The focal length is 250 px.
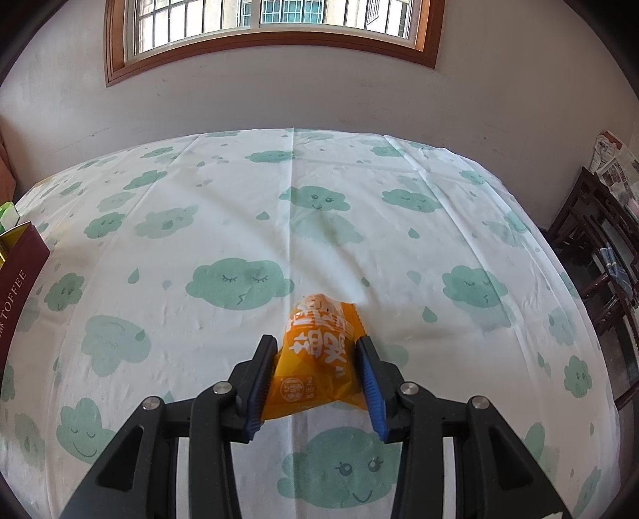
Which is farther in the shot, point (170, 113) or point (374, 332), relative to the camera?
point (170, 113)

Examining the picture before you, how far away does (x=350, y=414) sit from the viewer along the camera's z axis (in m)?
0.109

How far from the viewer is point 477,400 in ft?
0.206

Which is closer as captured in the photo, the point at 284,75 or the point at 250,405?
the point at 250,405

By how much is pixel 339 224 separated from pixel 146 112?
1226 millimetres

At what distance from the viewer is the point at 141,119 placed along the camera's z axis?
775mm

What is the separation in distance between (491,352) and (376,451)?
0.344 ft

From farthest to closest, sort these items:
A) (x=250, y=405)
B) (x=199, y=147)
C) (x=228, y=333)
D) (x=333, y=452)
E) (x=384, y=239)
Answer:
(x=199, y=147)
(x=384, y=239)
(x=228, y=333)
(x=333, y=452)
(x=250, y=405)

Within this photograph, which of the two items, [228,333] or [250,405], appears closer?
[250,405]

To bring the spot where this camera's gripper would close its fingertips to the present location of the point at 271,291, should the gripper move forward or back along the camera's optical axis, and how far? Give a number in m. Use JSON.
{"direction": "forward", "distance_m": 0.026}

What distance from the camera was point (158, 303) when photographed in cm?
14.1

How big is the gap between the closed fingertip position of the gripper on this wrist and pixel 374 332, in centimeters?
3.7

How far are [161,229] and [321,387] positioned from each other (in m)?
0.193

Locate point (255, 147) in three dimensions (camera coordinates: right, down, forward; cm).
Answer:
(-8.5, -18.8, 31.6)

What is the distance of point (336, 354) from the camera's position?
96 millimetres

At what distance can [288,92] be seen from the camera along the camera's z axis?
0.794 meters

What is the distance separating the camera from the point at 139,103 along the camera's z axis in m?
0.711

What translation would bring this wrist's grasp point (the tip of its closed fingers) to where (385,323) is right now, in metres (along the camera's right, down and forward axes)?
(0.043, -0.007, 0.016)

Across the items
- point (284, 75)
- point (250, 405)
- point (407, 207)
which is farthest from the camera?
point (284, 75)

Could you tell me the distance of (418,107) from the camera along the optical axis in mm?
821

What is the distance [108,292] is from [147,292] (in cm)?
4.1

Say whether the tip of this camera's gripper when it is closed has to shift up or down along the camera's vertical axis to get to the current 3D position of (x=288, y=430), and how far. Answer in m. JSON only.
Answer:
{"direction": "down", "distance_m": 0.038}

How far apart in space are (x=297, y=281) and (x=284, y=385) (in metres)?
0.084

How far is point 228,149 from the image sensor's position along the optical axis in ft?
1.021

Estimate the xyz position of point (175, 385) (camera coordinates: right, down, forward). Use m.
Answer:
(-0.076, 0.060, 0.109)

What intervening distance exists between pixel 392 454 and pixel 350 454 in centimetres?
2.2

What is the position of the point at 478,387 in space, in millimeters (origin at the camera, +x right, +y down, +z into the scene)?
(102, 69, 116)
